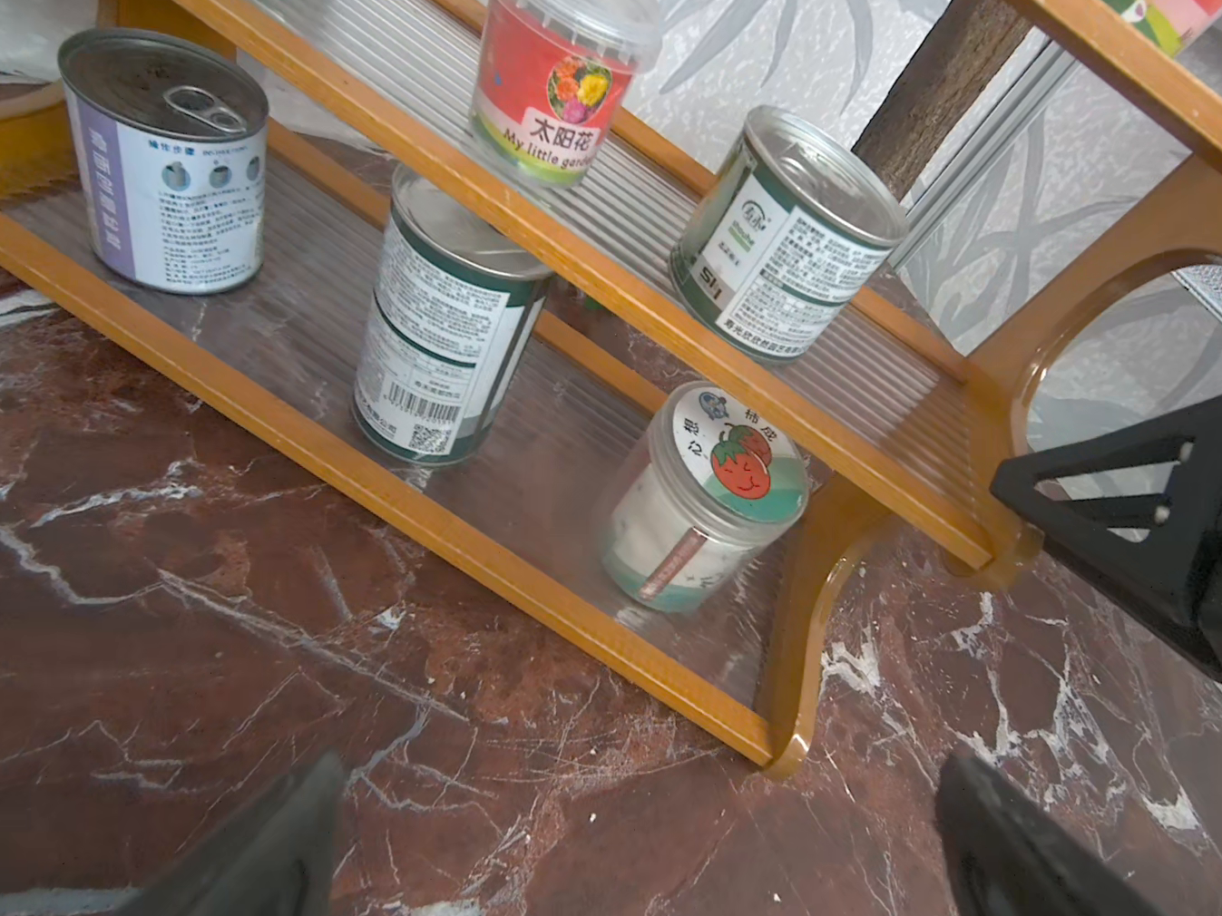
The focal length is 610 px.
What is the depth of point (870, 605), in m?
0.43
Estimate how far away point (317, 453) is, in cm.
28.4
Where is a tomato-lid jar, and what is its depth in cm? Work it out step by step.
Location: (710, 506)
Edge pixels: (640, 469), (759, 551)
Size in the image = √((759 - 640)² + (551 - 469)²) = 145 px
True size ≈ 6.8 cm
Distance = focal length × true size / size in the image = 610 × 6.8 / 145 = 28.6 cm
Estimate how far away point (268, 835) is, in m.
0.08
